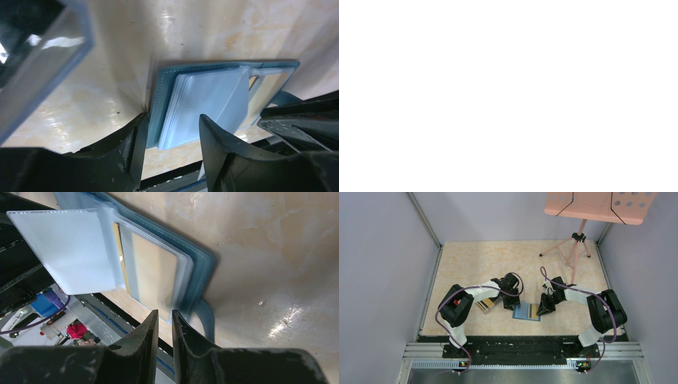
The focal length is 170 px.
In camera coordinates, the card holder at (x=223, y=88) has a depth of 153 millimeters.
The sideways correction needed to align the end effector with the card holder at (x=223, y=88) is 45 millimeters to the right.
